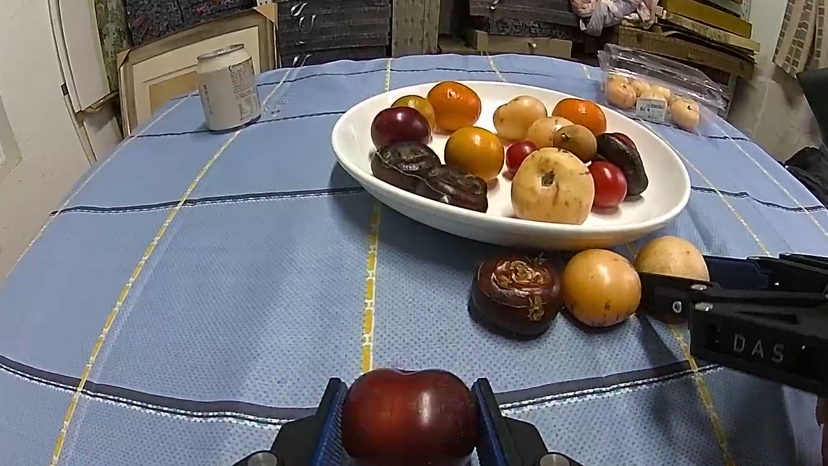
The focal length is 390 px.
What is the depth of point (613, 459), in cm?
12.7
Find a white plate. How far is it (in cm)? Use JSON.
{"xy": [667, 193], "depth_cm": 21.5}
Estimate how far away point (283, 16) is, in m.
1.05
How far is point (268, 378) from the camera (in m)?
0.16
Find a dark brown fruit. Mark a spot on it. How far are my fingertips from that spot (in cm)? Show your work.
Where the fingertips would meet: pixel (409, 391), depth ≈ 13.1 cm
Dark brown fruit: pixel (515, 296), depth ≈ 16.3 cm
Ahead = object depth - fingertip depth = 16.3 - 13.1 = 3.2 cm
Right of the fingertips ≈ 4.5 cm
Down from the fingertips ≈ -3.2 cm
Total distance = sqrt(ahead^2 + right^2 + down^2) = sqrt(3.2^2 + 4.5^2 + (-3.2)^2) = 6.4 cm
